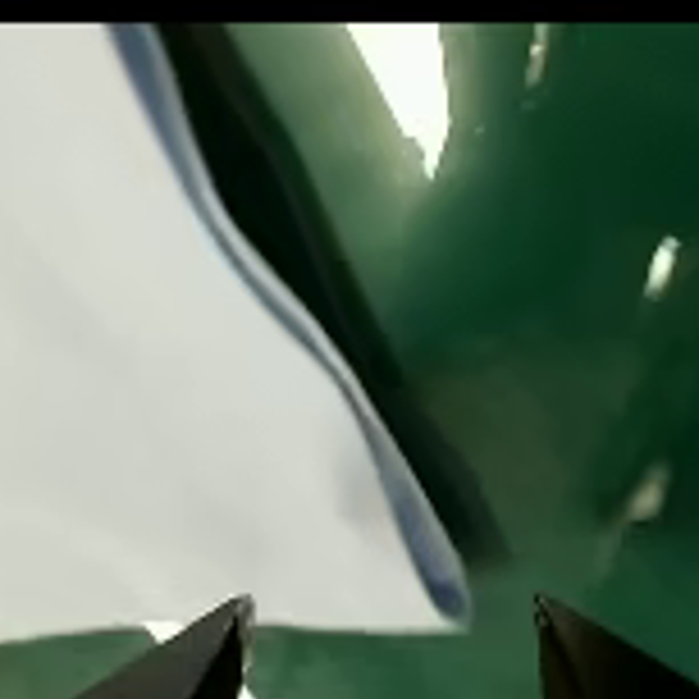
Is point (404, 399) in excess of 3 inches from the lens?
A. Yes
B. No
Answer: A. Yes
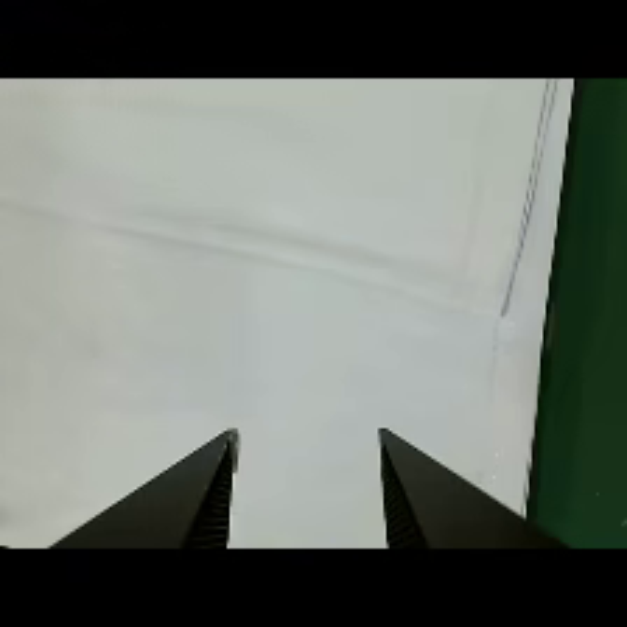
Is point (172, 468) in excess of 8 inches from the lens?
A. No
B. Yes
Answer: A. No
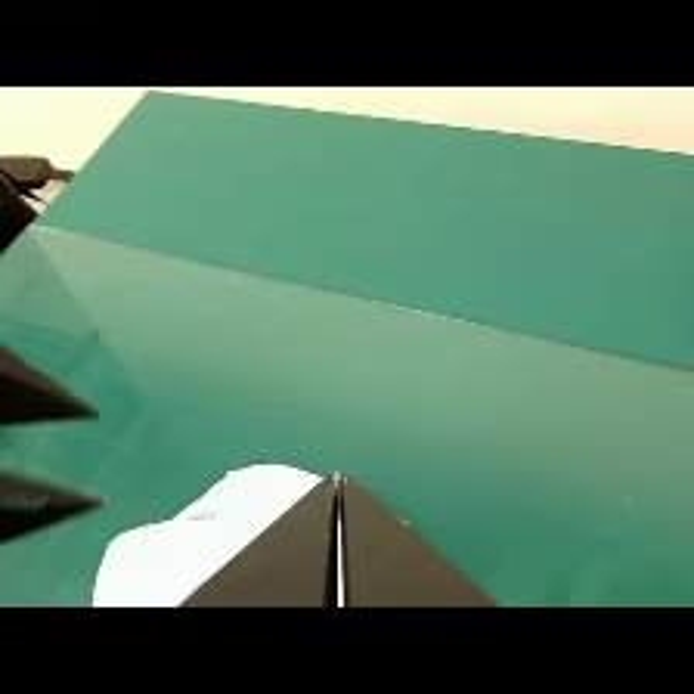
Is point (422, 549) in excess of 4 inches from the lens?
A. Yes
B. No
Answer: A. Yes
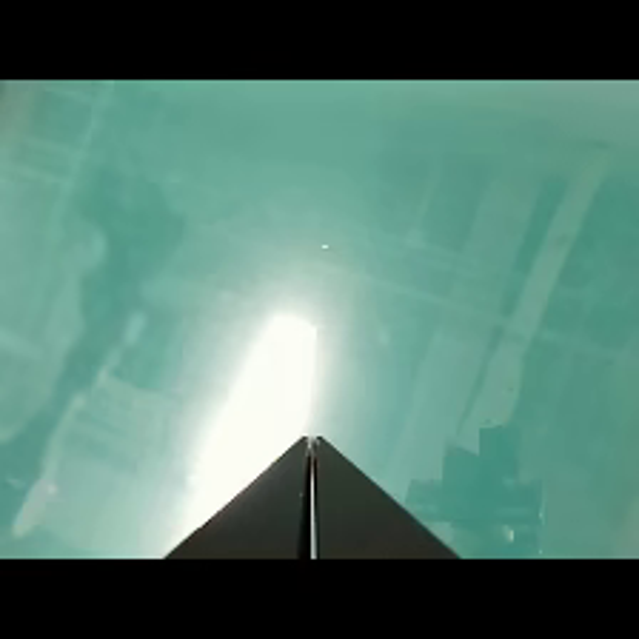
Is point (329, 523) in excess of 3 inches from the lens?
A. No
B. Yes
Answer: B. Yes
